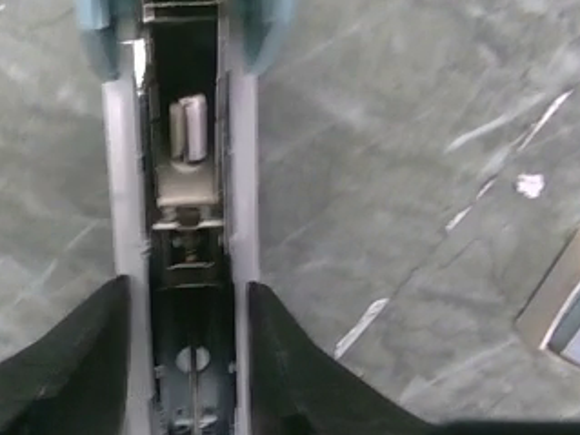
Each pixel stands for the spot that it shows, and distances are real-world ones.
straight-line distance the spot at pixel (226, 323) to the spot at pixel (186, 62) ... 2 inches
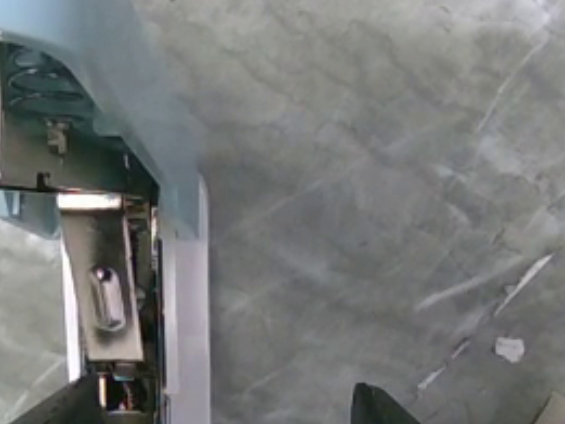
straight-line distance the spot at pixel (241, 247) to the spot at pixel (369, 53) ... 2 inches
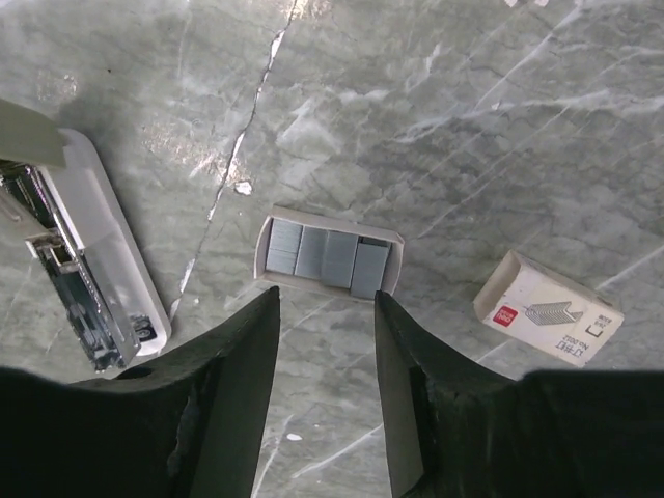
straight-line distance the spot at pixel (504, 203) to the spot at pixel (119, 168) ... 6 inches
